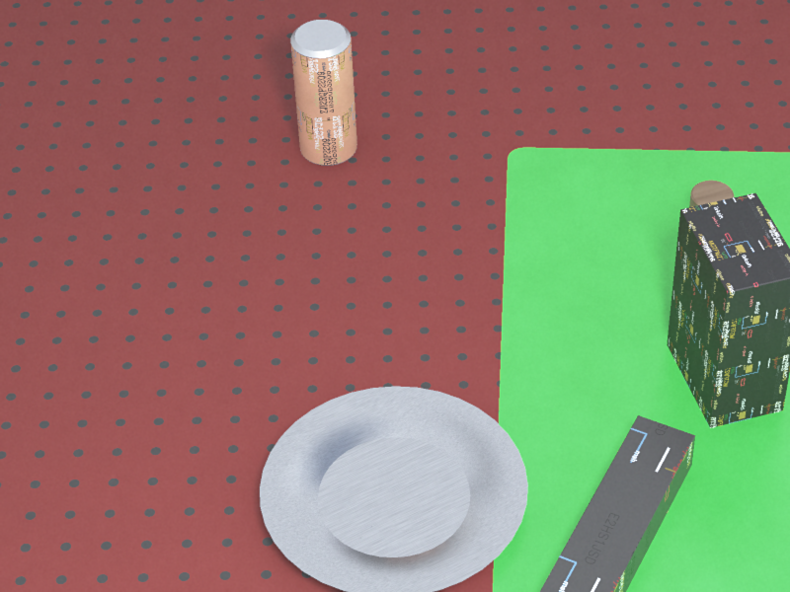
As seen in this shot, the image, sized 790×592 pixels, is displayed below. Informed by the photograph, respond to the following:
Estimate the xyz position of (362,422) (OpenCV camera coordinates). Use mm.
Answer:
(-26, 102, 1582)

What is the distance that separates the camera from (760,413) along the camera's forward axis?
1.584m

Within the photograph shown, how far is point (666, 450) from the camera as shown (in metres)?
1.515

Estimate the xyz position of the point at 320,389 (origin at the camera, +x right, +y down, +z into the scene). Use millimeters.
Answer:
(-61, 77, 1622)

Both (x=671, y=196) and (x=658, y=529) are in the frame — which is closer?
(x=658, y=529)

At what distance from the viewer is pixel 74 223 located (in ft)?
5.806

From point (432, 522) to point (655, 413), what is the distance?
8.33 inches

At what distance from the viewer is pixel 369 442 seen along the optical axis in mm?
1575

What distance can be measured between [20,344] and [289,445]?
26.7 cm

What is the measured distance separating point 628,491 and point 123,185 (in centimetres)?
58.3

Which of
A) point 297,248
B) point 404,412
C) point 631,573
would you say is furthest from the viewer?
point 297,248

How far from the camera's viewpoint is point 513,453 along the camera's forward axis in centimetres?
154.9

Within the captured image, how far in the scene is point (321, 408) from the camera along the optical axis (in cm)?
158.7

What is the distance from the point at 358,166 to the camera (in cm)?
181.1

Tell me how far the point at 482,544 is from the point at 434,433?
4.71 inches

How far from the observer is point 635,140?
1824mm

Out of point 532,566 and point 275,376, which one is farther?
point 275,376
